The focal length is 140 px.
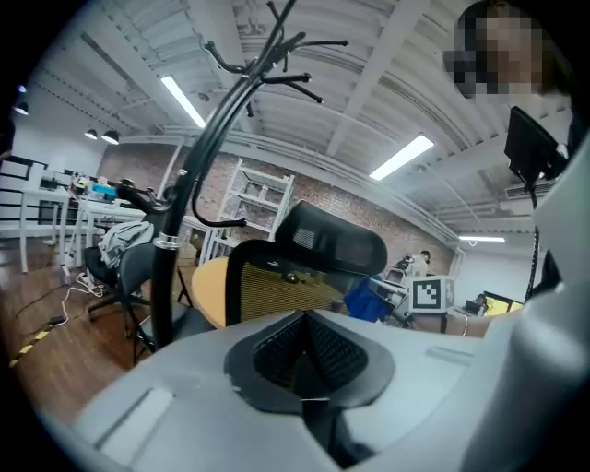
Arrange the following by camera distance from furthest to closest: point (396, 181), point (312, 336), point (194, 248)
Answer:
point (396, 181)
point (194, 248)
point (312, 336)

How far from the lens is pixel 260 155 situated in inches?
106.15

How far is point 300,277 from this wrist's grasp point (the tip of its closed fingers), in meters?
0.263

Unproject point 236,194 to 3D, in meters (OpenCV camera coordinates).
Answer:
(-1.054, -0.769, 2.148)

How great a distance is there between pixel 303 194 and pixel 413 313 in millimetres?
2871

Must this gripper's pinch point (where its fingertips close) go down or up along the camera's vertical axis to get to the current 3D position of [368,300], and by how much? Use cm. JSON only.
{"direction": "down", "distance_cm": 9.5}

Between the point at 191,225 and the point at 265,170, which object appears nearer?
the point at 191,225

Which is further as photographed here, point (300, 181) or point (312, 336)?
point (300, 181)

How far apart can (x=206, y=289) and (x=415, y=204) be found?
12.239ft

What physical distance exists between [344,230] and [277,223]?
6.148 ft

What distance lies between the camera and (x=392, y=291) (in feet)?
0.832

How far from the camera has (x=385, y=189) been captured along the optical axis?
2558 mm

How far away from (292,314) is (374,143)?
8.958 feet

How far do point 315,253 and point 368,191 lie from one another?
3.115 meters

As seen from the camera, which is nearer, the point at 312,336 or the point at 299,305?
the point at 312,336

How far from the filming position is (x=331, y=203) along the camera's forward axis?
9.499 ft

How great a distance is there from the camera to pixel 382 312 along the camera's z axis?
0.269 meters

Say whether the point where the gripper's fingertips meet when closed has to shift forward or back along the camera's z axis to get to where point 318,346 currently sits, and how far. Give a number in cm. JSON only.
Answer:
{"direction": "back", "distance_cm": 2.3}

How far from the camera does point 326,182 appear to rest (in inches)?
110.51

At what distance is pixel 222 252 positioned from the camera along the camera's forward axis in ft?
8.774

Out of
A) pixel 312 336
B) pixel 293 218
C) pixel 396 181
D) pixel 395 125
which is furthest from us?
pixel 396 181

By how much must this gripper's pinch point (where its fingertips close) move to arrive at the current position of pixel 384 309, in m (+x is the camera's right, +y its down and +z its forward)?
(0.181, 0.101, 0.154)

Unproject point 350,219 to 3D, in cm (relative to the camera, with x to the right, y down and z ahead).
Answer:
(112.4, -44.6, 295.3)

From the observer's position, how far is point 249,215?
2762mm

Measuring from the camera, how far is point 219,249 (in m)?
2.636

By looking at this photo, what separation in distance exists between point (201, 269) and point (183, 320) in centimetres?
32.9

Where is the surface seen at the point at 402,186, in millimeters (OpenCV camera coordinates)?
(2146, -1121, 2431)
